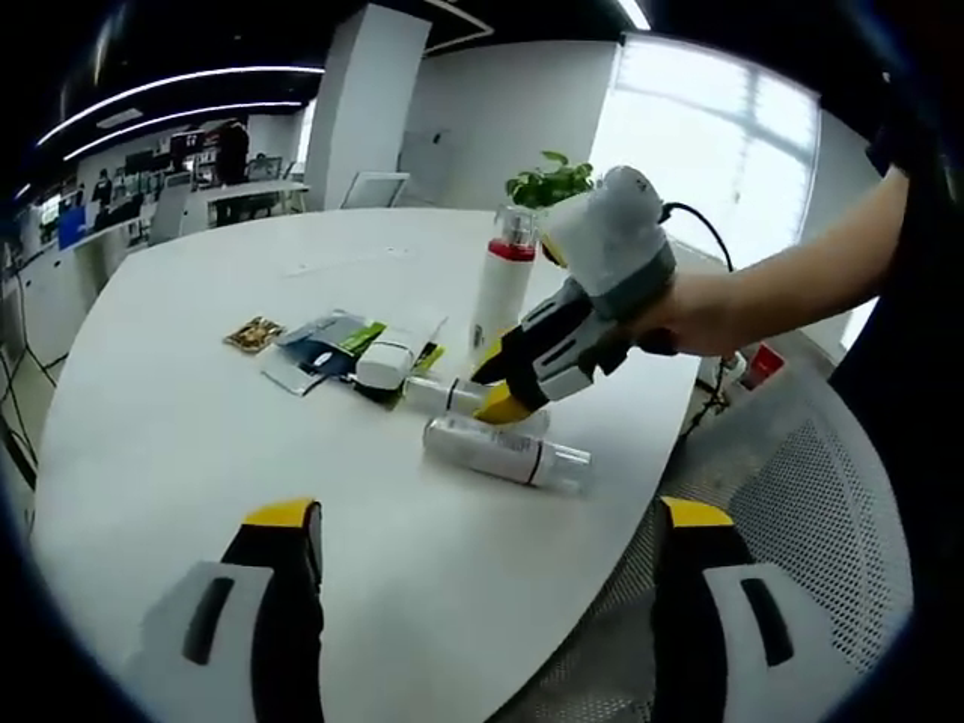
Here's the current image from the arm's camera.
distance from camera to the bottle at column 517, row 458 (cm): 21.4
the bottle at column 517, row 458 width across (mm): 34
